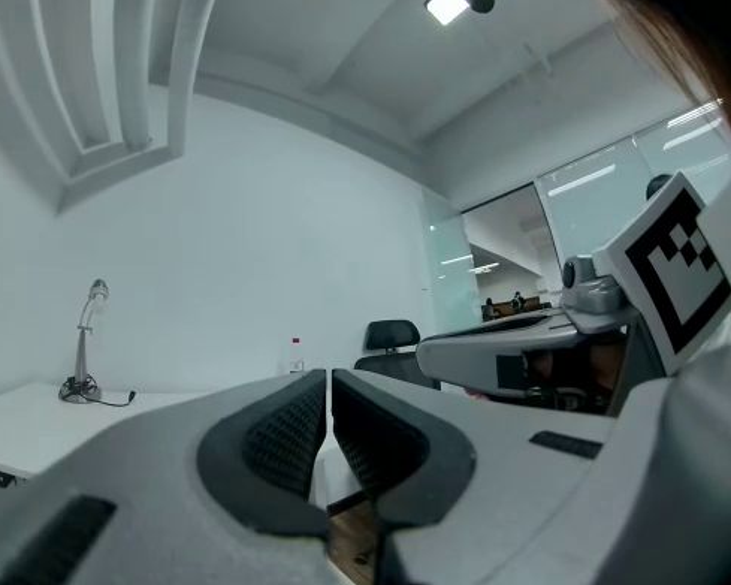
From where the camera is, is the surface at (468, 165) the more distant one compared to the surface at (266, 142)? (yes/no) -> Yes.
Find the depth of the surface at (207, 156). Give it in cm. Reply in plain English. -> The distance between the lens and the surface at (207, 156) is 85.9 cm.
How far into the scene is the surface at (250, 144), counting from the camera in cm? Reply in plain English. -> The distance from the camera to the surface at (250, 144) is 103.0 cm.
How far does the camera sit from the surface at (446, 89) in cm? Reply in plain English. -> The image puts the surface at (446, 89) at a depth of 193.1 cm.
